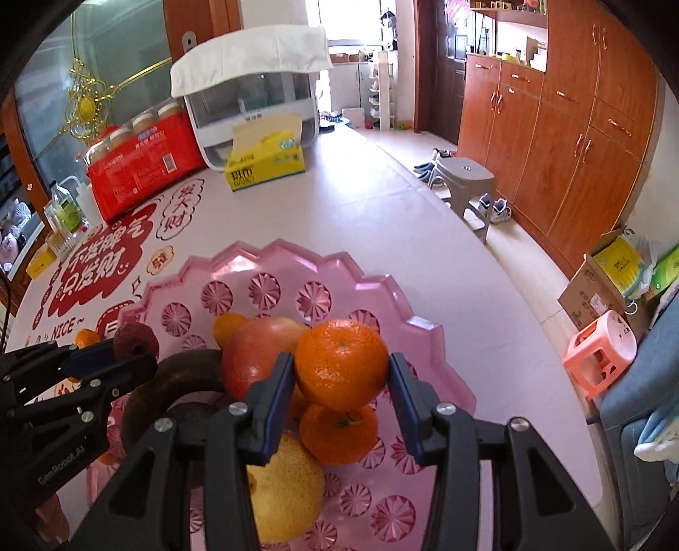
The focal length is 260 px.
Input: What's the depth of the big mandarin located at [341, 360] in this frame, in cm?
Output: 10.3
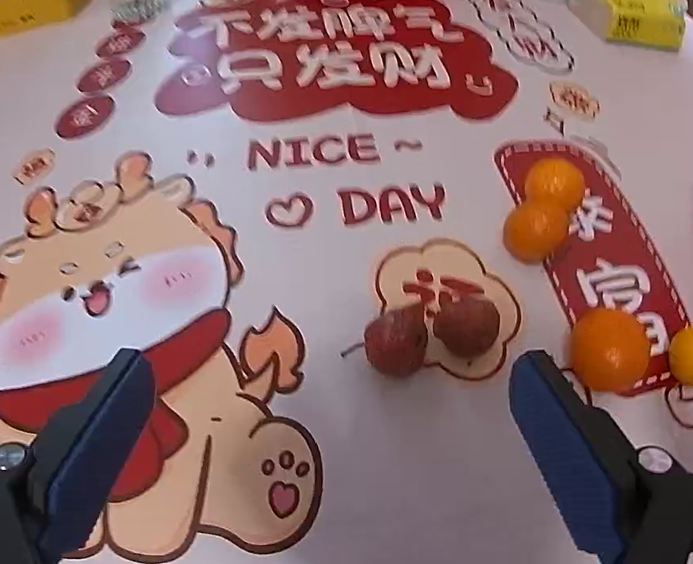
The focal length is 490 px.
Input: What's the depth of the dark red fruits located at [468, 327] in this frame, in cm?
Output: 22.8
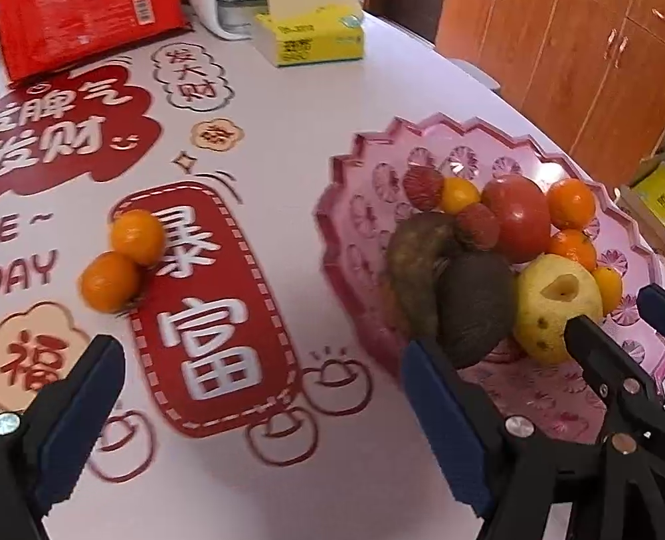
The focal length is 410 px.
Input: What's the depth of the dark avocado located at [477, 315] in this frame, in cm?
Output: 22.2
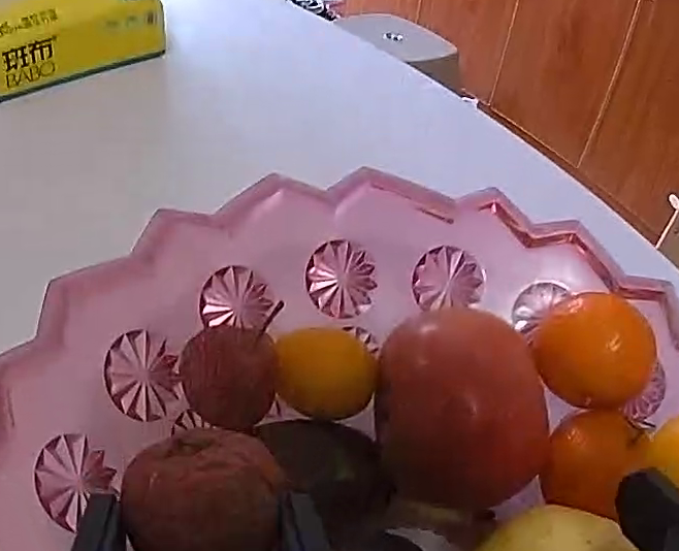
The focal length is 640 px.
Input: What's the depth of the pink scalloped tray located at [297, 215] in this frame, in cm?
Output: 23.3
